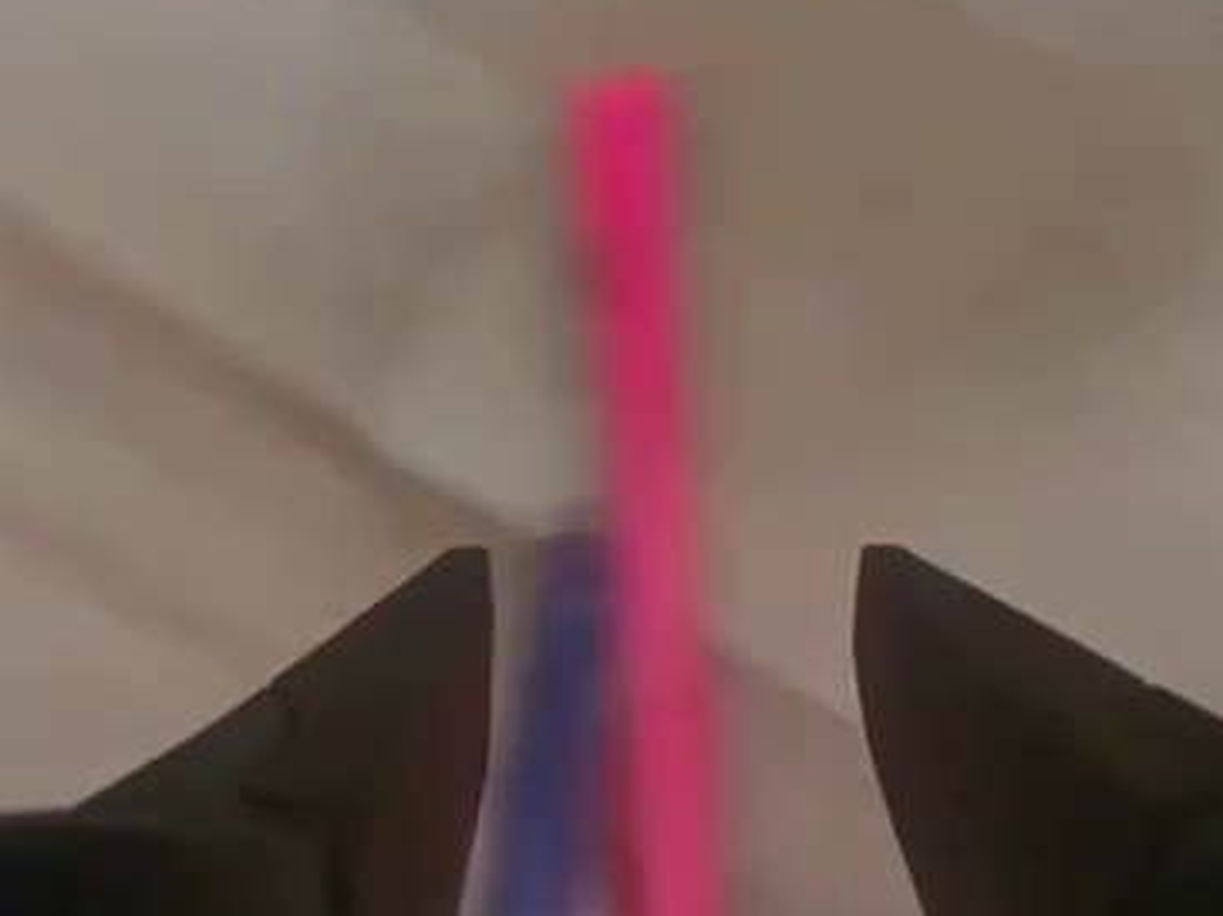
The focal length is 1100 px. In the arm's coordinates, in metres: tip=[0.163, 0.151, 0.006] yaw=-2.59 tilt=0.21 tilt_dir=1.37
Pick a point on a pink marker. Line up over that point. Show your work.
Pink marker: at (631, 483)
Going straight down, the gripper lands at: (701, 457)
Error right in the image: about -0.008 m
Error up in the image: about -0.004 m
Image right, in the arm's axes = (cos(yaw), sin(yaw)) = (cos(-2.59), sin(-2.59)) = (-0.852, -0.524)
Image up, in the arm's axes = (-sin(yaw), cos(yaw)) = (0.524, -0.852)
Move = error right * image right + error up * image up = -0.008 * (-0.852, -0.524) + (-0.004) * (0.524, -0.852) = (0.005, 0.008) m
Goal = tip + move = (0.163, 0.151) + (0.005, 0.008) = (0.168, 0.159) m
Length of the move = sqrt(0.005^2 + 0.008^2) = 0.009 m
Lined up to begin with (within 0.02 m)? 0.009 < 0.02, so yes
